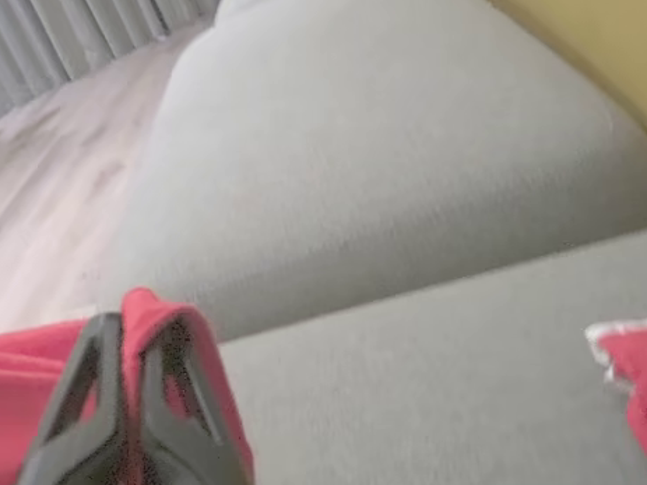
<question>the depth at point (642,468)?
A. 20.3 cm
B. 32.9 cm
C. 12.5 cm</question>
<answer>B</answer>
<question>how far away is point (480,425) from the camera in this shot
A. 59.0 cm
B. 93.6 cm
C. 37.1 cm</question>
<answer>C</answer>
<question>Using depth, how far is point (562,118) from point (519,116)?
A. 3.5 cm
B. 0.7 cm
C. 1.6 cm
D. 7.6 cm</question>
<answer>A</answer>
